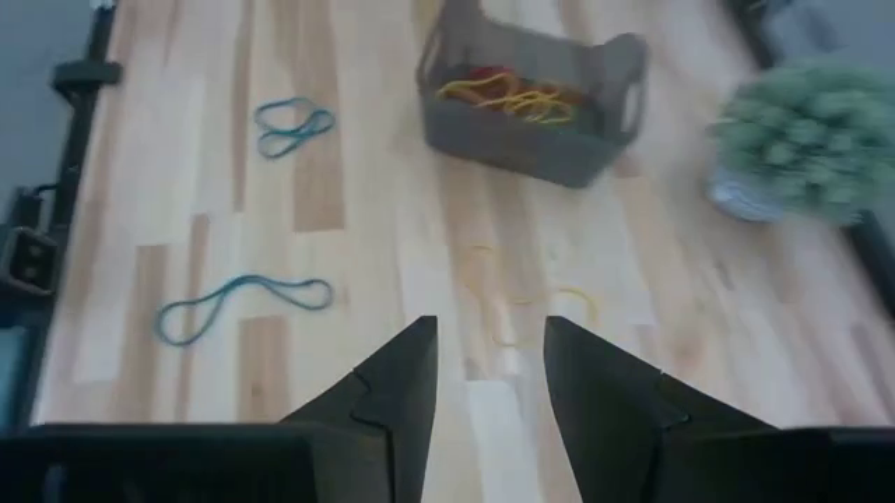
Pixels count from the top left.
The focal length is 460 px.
- left or right of the jaws: the dark bin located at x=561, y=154
- Right.
- please estimate depth for the dark bin
- Approximately 39.8 cm.
